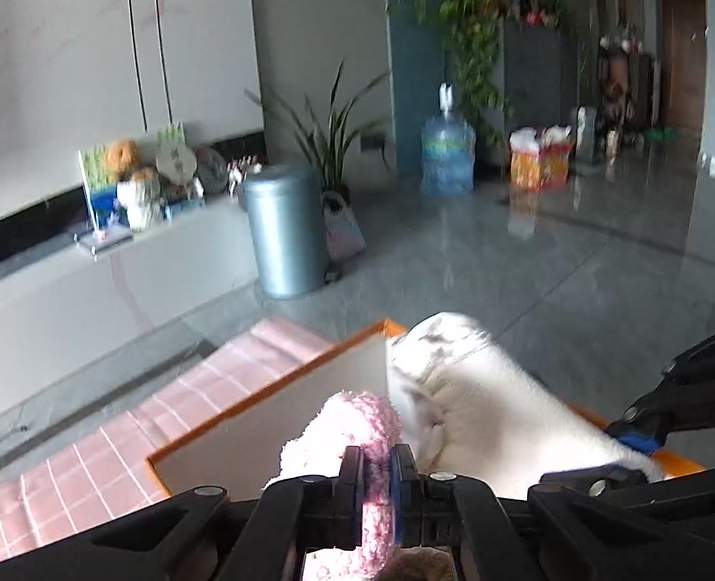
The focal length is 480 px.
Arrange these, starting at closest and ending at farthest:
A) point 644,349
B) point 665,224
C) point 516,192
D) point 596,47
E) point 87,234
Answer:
point 644,349 → point 87,234 → point 665,224 → point 516,192 → point 596,47

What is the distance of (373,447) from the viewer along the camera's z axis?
13.4 cm

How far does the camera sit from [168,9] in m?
1.398

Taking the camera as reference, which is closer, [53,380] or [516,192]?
[53,380]

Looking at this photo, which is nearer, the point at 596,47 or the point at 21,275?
the point at 21,275

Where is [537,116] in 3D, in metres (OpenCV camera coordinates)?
(1.075, -1.084, 2.675)

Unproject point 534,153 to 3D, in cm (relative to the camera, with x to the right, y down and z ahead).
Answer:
(95.4, -76.8, 244.8)

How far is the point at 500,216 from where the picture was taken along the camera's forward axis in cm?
215.8

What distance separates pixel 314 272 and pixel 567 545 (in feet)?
5.039

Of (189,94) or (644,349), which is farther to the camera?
(189,94)

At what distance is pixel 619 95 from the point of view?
4.029m

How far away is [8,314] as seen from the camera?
42.90 inches

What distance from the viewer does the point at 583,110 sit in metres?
3.041

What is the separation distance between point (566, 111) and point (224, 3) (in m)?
2.363

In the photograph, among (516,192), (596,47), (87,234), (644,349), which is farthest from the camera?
(596,47)

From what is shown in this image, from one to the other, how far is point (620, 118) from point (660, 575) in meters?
4.941

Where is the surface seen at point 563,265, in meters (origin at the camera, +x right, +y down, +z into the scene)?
(0.751, -0.106, 1.656)

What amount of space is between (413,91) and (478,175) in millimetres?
653

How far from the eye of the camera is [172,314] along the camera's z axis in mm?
1497

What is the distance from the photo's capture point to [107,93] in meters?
1.354

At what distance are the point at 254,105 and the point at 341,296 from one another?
856mm

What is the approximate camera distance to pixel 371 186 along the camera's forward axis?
2.386 metres

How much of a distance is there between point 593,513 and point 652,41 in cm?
589.8
